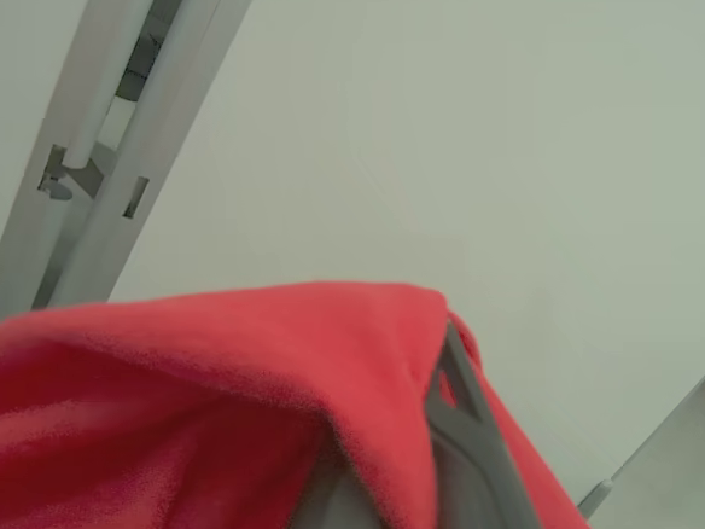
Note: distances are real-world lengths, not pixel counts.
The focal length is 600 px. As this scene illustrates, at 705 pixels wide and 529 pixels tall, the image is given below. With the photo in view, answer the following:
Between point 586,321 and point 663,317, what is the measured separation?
0.165m

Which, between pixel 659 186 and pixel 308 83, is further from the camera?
pixel 659 186

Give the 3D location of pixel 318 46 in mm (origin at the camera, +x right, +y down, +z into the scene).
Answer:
(-25, -162, 448)

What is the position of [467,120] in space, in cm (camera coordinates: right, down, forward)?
(10.4, -12.9, 52.9)

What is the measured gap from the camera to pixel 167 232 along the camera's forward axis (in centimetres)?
48.8

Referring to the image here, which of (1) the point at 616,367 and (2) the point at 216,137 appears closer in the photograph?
(2) the point at 216,137

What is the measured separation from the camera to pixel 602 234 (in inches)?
27.15

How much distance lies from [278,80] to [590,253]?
441 mm

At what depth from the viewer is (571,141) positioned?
59.0cm

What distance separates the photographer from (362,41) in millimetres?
457

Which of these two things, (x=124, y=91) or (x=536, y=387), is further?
(x=536, y=387)

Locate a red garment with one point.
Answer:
[102,476]

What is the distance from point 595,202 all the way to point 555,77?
0.582 feet

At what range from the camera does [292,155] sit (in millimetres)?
489

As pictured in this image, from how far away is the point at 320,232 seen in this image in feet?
1.773

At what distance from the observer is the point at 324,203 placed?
0.524m

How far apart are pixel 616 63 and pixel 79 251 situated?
503 mm

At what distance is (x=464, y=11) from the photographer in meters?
0.470
